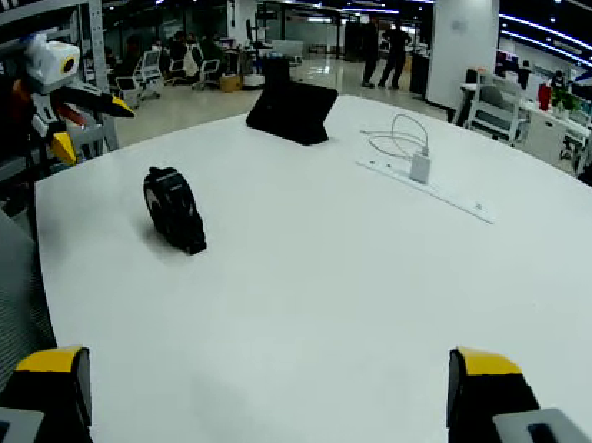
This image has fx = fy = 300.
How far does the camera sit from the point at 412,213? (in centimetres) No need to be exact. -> 45 centimetres.
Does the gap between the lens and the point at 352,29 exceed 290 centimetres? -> Yes.
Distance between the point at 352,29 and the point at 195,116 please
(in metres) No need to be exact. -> 4.35 metres.
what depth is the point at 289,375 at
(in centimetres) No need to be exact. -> 23 centimetres.
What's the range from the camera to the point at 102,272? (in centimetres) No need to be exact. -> 31 centimetres.
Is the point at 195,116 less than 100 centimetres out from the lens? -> No.
